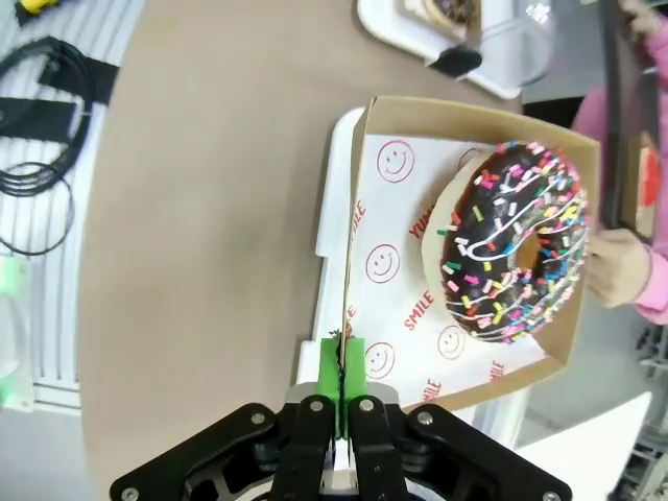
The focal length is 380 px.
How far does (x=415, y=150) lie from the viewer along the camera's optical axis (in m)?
0.159

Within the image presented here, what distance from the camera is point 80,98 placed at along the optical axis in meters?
0.414

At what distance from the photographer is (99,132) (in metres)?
0.437

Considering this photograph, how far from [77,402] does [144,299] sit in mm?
287

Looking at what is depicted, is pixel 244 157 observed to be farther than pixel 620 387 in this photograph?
No

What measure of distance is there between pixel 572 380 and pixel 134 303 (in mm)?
2866

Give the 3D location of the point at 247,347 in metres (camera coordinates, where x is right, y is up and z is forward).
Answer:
(-0.100, -0.100, 0.419)

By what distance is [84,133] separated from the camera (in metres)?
0.423

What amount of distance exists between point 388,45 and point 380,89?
7.0 cm

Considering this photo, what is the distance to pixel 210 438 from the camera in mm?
93

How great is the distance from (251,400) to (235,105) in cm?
34.2

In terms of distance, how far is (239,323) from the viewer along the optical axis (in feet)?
1.352

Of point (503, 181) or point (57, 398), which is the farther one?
point (57, 398)

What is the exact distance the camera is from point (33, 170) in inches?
15.84

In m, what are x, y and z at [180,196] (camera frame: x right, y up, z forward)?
(-0.164, 0.067, 0.372)

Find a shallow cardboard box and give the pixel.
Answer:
(471,121)

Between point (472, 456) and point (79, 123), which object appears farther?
point (79, 123)

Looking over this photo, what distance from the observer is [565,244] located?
167 mm
